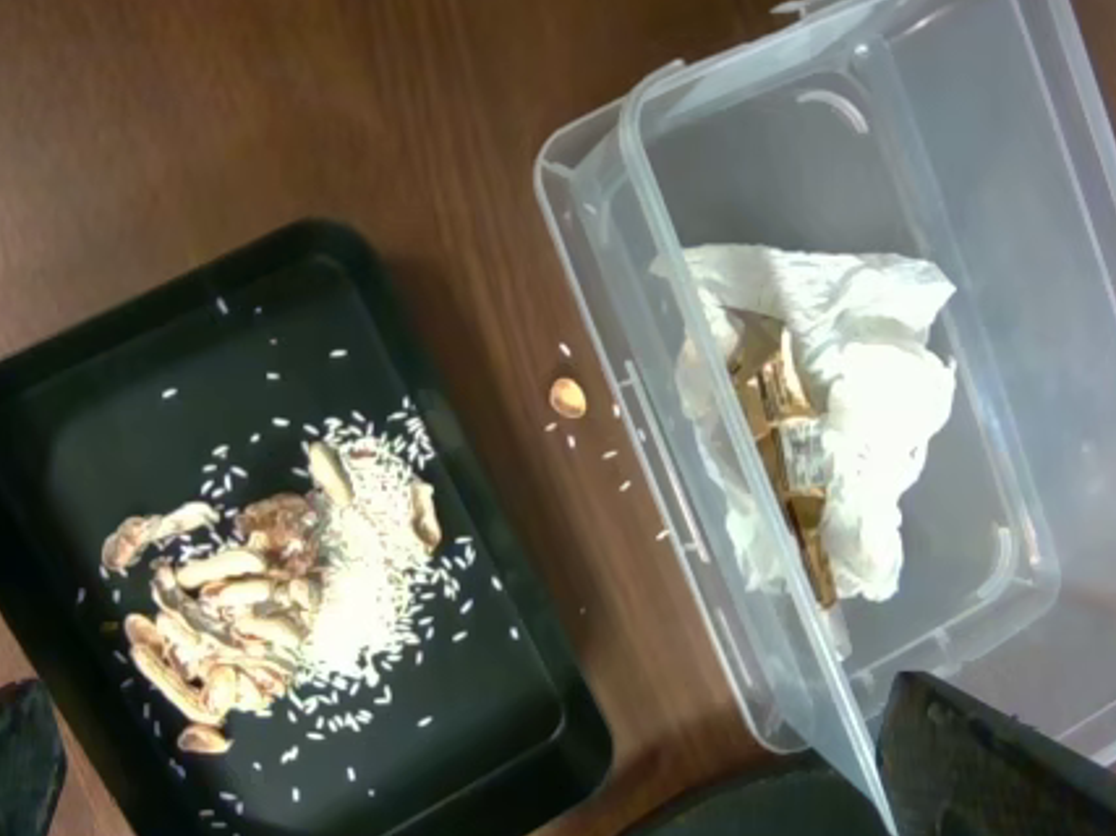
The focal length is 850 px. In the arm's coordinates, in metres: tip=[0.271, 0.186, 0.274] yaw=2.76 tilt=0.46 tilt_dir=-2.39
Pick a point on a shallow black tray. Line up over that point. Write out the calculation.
Shallow black tray: at (66, 442)
Going straight down, the gripper lands at: (343, 473)
Gap right in the picture: about -0.114 m
Gap up in the picture: about 0.013 m
Picture right, in the arm's axes = (cos(yaw), sin(yaw)) = (cos(2.76), sin(2.76)) = (-0.928, 0.372)
Picture up, in the arm's axes = (-sin(yaw), cos(yaw)) = (-0.372, -0.928)
Move = gap right * picture right + gap up * picture up = -0.114 * (-0.928, 0.372) + 0.013 * (-0.372, -0.928) = (0.101, -0.054) m
New position = tip + move = (0.271, 0.186) + (0.101, -0.054) = (0.372, 0.132) m
Length of the move = sqrt(0.101^2 + (-0.054)^2) = 0.115 m
Lined up before moving (within 0.02 m)? 0.115 >= 0.02, so no
